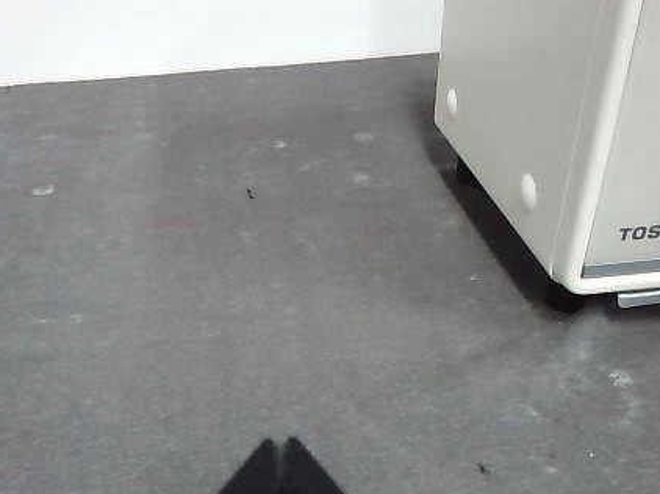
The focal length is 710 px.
The gap from the gripper tips to the toaster oven is around twenty-one centimetres.
